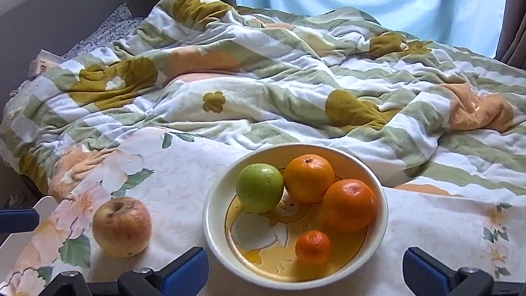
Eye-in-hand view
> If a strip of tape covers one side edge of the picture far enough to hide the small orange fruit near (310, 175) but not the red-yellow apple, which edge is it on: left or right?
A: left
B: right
B
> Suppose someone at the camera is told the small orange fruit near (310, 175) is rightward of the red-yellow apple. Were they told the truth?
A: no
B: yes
B
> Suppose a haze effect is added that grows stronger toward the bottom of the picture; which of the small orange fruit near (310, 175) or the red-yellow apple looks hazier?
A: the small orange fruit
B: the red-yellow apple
B
